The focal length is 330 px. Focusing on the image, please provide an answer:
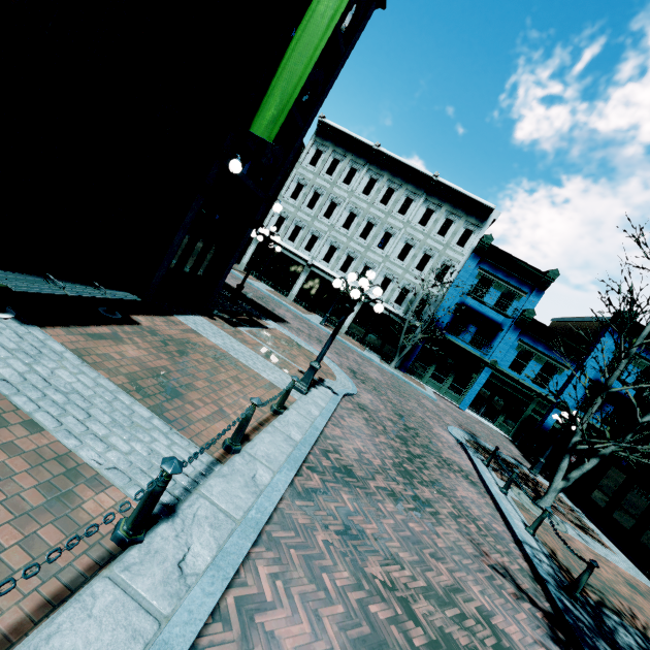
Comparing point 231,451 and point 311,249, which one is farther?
point 311,249

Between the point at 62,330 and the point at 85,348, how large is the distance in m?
0.53

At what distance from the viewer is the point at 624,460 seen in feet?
46.6

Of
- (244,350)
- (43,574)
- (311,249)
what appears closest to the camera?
(43,574)

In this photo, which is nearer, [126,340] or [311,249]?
[126,340]

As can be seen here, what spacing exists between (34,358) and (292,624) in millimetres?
4488

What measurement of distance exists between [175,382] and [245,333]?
521cm

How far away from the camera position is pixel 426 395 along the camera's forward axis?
70.2ft

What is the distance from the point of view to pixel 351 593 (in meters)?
3.94

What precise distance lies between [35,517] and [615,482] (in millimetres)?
19271

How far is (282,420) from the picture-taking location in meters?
6.72

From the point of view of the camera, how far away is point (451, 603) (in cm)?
476

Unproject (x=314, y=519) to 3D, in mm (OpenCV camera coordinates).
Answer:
(-153, 2800, 4774)

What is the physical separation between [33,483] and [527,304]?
26377 mm

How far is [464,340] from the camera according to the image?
74.9 feet

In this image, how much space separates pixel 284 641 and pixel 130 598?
4.78ft

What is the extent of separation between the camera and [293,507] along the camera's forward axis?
15.7 feet

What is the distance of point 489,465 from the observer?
1285cm

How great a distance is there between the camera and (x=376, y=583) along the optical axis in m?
4.31

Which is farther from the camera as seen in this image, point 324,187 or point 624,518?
point 324,187

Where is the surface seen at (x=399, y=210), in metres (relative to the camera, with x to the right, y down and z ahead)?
(5.76, -8.79, 25.30)

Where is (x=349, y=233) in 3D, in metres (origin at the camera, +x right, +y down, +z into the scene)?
(1.93, -7.25, 26.07)

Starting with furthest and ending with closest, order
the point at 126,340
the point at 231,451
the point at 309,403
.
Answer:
the point at 309,403 > the point at 126,340 > the point at 231,451
